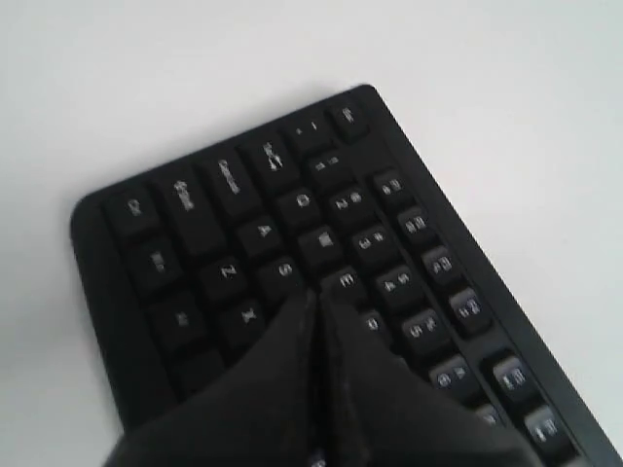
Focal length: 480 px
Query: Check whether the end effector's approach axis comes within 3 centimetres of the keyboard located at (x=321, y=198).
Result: Yes
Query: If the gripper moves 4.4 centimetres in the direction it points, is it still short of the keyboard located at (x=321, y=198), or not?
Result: Yes
